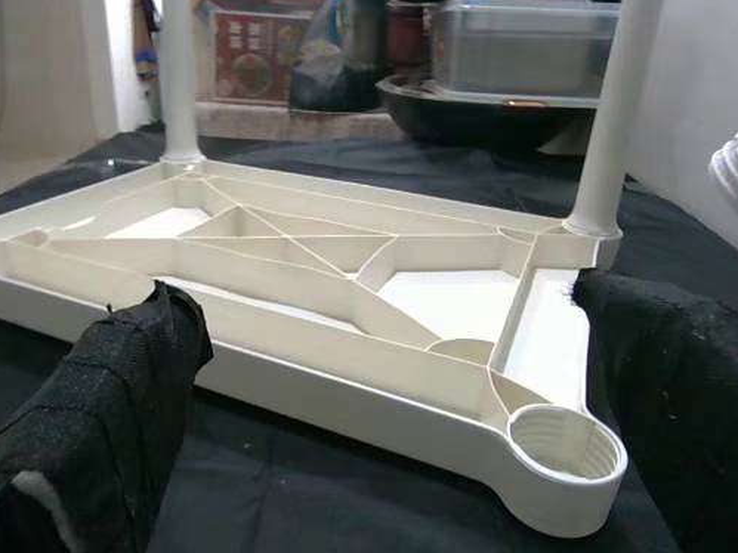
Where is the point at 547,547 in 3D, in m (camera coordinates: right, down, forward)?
(0.075, 0.114, 0.257)

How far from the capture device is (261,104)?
3.714 feet

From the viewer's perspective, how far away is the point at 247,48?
109.4cm

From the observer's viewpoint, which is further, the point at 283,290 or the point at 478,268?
the point at 478,268

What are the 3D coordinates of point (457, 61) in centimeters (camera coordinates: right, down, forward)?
(12.4, -30.1, 82.5)

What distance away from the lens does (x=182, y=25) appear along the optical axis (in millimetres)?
575

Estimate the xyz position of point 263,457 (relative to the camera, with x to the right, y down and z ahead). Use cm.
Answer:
(-5.1, 8.8, 29.3)

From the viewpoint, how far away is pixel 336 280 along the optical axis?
408 mm

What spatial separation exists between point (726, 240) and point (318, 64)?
75.0 cm

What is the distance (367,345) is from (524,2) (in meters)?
0.65

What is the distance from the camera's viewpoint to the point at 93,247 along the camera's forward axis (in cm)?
43.3

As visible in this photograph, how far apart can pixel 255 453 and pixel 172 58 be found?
45.0 cm

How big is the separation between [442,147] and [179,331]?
32.15 inches

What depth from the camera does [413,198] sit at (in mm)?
579

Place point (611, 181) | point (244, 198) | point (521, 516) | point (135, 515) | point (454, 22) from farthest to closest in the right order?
point (454, 22) > point (244, 198) > point (611, 181) > point (521, 516) > point (135, 515)

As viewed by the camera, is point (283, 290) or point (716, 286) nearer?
point (283, 290)

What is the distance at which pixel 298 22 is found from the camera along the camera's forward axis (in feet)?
3.50

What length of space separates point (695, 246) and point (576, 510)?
0.44 meters

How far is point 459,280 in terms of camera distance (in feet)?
1.59

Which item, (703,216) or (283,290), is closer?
(283,290)

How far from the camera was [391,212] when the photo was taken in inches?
21.83

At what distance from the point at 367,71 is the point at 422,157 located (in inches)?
15.24

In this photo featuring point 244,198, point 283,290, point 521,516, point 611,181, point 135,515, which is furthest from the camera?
point 244,198
